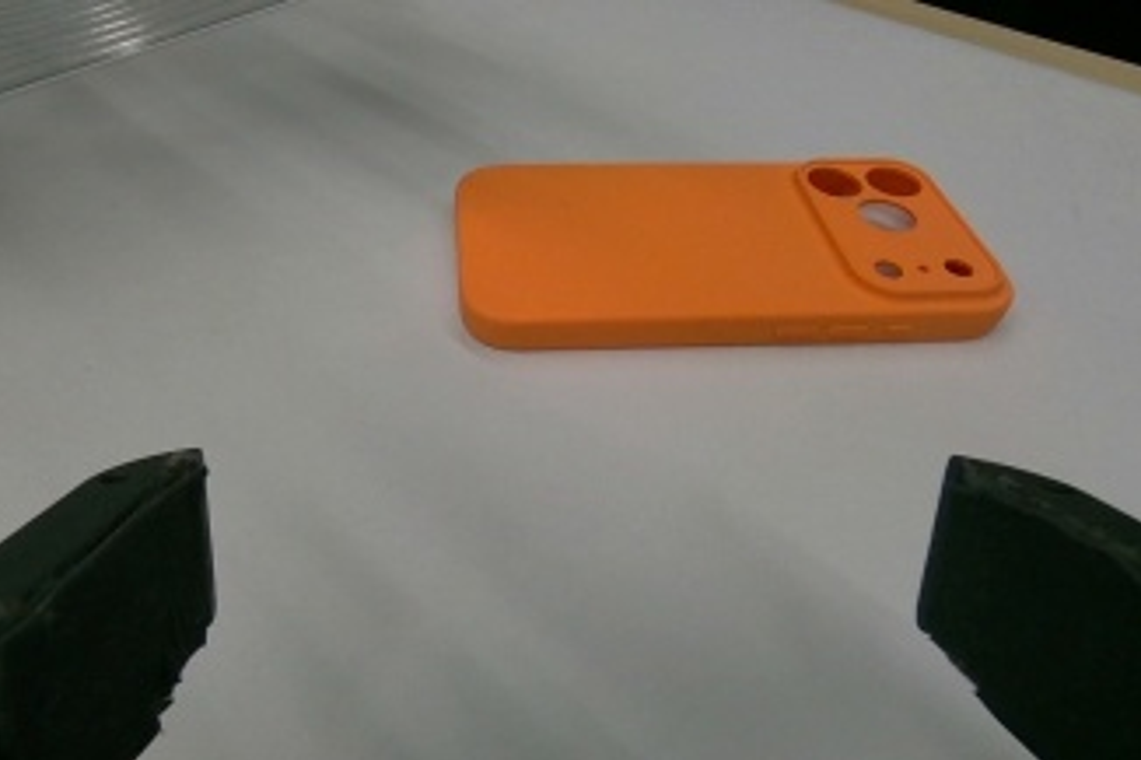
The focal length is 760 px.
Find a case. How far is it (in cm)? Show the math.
Pixel: (701, 253)
Opposite edges: (456, 257), (988, 250)
Span in the image = sqrt((988 - 456)^2 + (257 - 250)^2) = 532 px
Real span: about 15.0 cm
Distance from the camera = focal length * real span / span in the image = 760 * 15.0 / 532 = 21.4 cm
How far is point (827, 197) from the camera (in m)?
0.229
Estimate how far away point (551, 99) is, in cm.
29.4
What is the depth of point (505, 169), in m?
0.241
